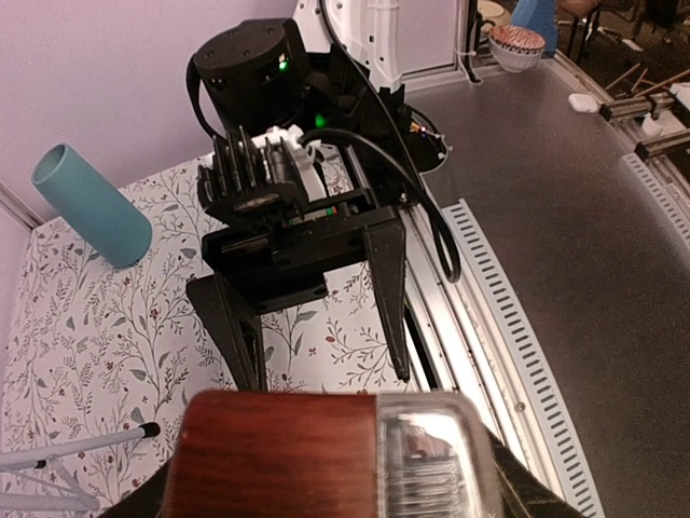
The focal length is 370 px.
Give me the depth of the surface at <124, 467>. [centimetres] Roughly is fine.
37
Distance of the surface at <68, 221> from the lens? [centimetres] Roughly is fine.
42
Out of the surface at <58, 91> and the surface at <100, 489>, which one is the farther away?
surface at <58, 91>
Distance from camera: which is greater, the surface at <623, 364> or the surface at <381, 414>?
surface at <623, 364>
